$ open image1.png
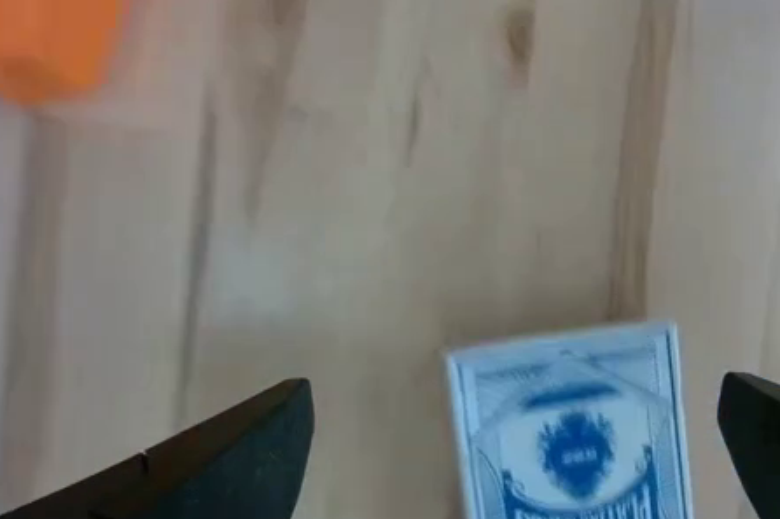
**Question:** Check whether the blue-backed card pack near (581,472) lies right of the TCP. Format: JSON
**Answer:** {"answer": true}

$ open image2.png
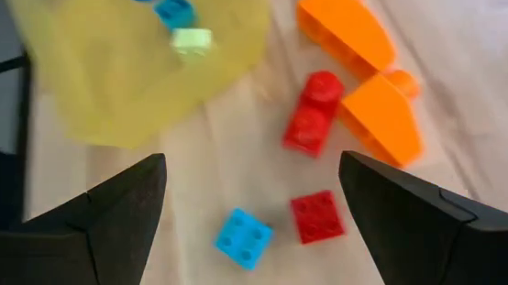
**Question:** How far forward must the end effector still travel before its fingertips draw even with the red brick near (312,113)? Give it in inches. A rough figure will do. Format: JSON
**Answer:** {"answer_in": 4}

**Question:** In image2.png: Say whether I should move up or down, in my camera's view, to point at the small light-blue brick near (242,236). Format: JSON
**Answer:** {"answer": "down"}

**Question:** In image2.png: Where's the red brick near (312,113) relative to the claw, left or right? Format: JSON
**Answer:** {"answer": "right"}

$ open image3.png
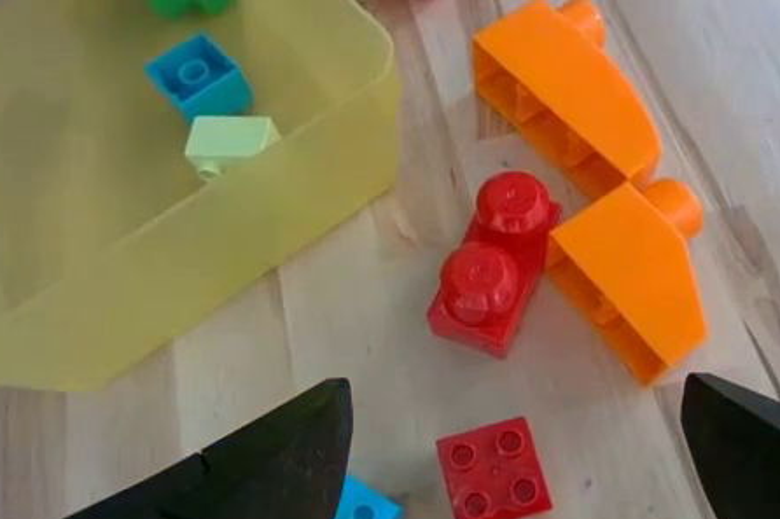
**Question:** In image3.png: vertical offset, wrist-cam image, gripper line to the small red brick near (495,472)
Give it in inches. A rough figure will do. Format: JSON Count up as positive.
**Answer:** {"up_in": -2}

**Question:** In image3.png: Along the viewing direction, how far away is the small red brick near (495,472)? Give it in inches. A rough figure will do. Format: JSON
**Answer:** {"answer_in": 7}

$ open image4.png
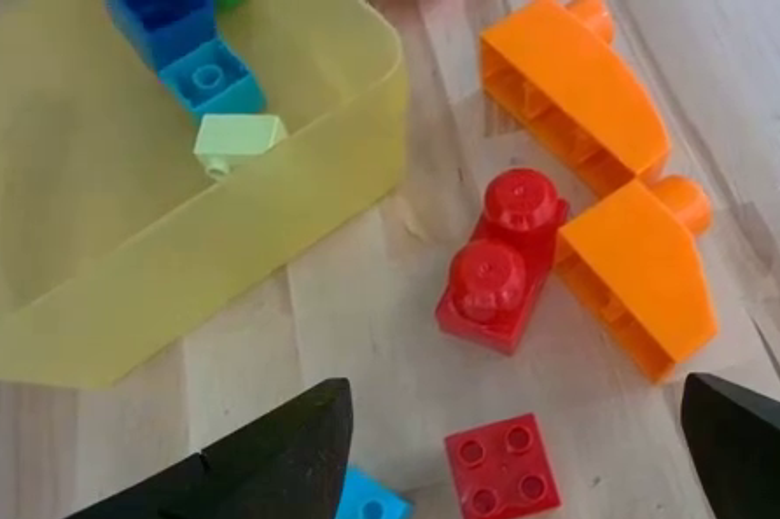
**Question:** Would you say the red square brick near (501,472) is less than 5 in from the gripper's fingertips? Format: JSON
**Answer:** {"answer": true}

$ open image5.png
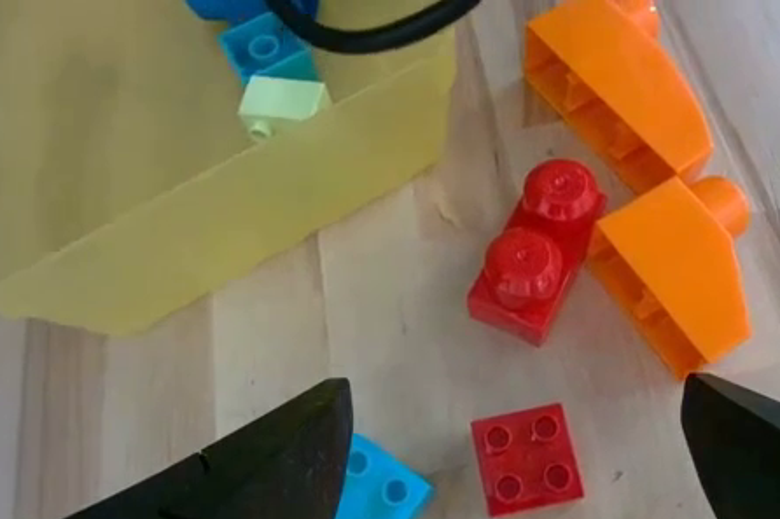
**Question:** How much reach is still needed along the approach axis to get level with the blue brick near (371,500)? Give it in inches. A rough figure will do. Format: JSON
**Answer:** {"answer_in": 2}

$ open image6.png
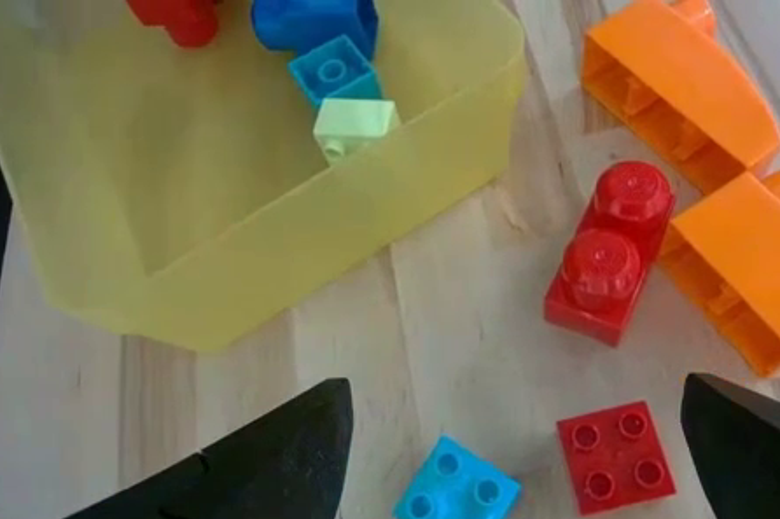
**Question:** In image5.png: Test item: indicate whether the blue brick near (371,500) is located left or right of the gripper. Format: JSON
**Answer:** {"answer": "left"}

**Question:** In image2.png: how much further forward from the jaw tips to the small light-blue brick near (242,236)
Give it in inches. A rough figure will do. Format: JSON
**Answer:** {"answer_in": 3}

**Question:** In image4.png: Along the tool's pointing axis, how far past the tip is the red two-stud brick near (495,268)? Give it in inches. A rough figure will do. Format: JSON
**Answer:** {"answer_in": 4}

